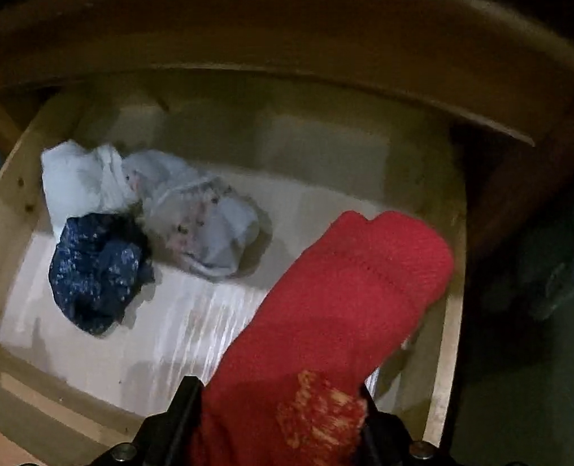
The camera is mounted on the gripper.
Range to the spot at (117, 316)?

0.234 m.

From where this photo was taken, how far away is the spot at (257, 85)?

0.281 m.

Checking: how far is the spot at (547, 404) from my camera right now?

0.182 m.

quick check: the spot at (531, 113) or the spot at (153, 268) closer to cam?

The spot at (531, 113).

